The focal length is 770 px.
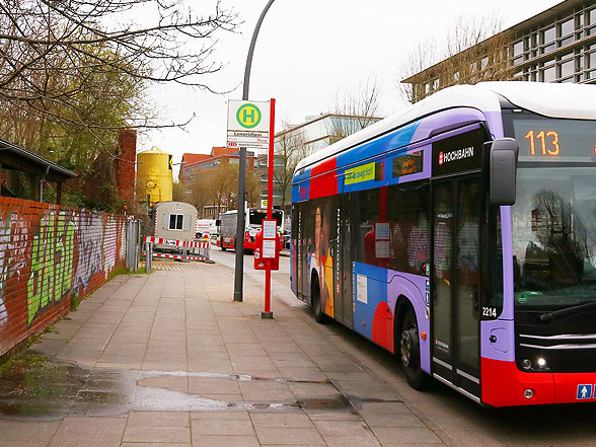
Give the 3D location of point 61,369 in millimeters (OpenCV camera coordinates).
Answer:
(-2553, 1576, 8621)

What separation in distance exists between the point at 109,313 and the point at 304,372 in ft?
20.5

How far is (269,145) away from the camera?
15.4m

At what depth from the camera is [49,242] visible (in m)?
11.6

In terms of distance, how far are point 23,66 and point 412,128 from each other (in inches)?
163

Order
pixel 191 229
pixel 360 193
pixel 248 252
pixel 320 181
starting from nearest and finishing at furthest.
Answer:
pixel 360 193 < pixel 320 181 < pixel 191 229 < pixel 248 252

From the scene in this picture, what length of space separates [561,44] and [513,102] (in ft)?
140

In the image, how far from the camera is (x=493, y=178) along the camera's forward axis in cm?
582

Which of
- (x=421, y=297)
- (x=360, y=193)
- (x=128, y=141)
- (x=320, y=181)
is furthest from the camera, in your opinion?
(x=128, y=141)

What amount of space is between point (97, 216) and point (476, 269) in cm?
1366

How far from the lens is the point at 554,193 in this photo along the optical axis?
6.28 metres

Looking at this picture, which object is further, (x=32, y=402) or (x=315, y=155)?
(x=315, y=155)

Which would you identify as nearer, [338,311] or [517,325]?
[517,325]

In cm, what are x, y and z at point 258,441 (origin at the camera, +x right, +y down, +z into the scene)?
(-29, 168, 604)

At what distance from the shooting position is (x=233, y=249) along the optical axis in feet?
226

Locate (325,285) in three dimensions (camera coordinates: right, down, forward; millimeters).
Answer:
(495, 1081, 13540)

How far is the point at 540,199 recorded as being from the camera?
6271mm

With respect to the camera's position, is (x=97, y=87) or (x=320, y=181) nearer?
(x=97, y=87)

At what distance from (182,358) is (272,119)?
6.51 metres

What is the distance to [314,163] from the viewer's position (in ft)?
48.2

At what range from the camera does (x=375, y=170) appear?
1010 cm

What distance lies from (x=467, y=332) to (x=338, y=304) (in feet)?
19.2

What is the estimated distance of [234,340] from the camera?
38.3 feet
